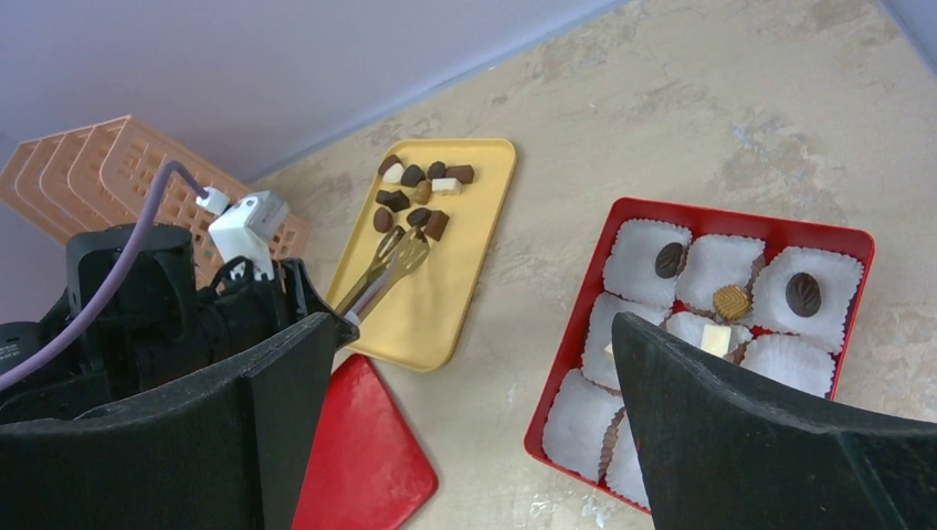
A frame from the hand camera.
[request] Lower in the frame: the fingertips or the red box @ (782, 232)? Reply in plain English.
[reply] In the frame, the fingertips appear lower than the red box @ (782, 232).
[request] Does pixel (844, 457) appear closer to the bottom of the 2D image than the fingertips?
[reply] Yes.
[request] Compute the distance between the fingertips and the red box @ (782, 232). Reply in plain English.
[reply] 36.1 centimetres, roughly.
